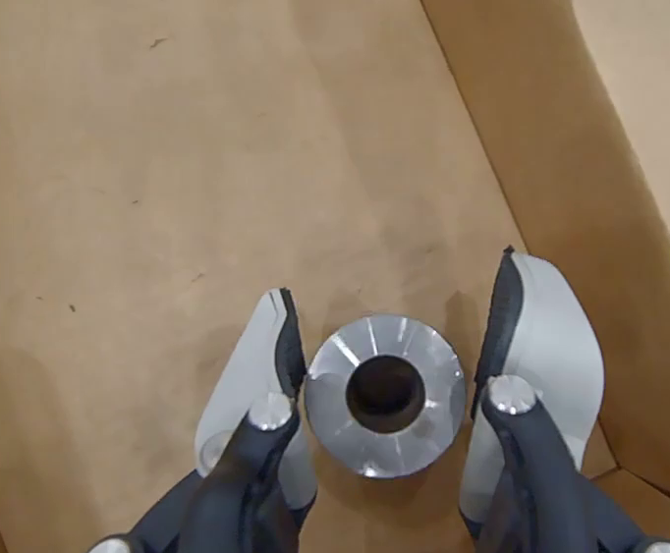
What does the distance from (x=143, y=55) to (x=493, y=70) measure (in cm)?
12.3

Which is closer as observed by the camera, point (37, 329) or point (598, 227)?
point (598, 227)

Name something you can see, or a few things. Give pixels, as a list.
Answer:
- metal ring (430, 392)

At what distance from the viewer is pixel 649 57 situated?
0.10m

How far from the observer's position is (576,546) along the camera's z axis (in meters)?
0.06

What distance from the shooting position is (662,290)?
0.10m

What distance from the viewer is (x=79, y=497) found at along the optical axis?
165 millimetres

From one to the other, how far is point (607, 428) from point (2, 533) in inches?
8.10

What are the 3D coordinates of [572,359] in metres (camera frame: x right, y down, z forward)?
(0.049, 0.018, 0.092)

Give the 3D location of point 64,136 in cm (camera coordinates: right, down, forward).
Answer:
(-9.5, -4.9, 17.9)

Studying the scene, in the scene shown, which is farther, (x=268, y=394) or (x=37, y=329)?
(x=37, y=329)

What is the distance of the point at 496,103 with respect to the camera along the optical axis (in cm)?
14.1

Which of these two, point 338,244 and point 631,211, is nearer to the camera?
point 631,211

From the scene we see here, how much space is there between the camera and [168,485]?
162mm

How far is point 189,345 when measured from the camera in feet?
0.55

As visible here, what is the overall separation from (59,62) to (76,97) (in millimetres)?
15

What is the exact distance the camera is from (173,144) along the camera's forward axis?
17.4cm

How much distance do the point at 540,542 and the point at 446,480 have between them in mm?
97
